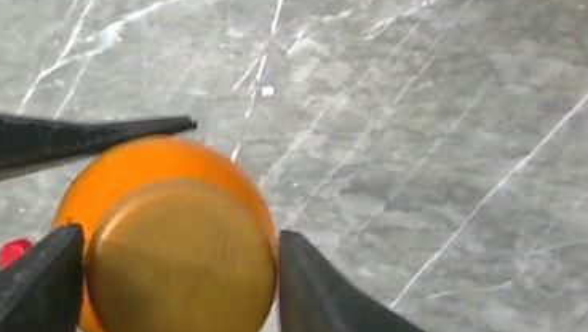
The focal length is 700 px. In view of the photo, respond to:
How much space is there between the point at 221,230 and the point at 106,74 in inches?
14.07

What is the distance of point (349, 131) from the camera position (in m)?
0.422

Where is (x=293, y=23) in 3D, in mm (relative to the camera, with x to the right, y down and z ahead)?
(-2, -88, 430)

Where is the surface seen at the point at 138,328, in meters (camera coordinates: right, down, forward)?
(-0.032, 0.033, 0.139)

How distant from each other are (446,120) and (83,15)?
256 mm

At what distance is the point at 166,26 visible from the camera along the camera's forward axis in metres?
0.455

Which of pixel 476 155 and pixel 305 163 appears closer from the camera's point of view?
pixel 476 155

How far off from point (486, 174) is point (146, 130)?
244 mm

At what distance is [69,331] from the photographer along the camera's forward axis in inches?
5.03

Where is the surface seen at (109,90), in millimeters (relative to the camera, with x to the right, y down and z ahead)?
(-129, -53, 469)

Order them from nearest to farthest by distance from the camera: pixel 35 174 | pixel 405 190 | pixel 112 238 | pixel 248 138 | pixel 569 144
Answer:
pixel 112 238
pixel 569 144
pixel 405 190
pixel 248 138
pixel 35 174

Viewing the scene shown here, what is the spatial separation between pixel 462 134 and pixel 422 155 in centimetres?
2.5

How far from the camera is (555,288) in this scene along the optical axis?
393 mm

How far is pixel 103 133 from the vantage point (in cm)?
19.9

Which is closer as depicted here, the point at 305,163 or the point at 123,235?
the point at 123,235

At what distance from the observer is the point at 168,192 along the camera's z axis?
0.140m

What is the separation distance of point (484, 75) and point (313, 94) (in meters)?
0.098

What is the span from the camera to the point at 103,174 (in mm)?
176

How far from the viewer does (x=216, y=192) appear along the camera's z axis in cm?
14.4

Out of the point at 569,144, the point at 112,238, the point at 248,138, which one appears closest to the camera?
the point at 112,238

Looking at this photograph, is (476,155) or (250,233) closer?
(250,233)

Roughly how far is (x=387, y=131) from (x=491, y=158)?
5.9 centimetres

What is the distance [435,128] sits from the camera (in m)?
0.408
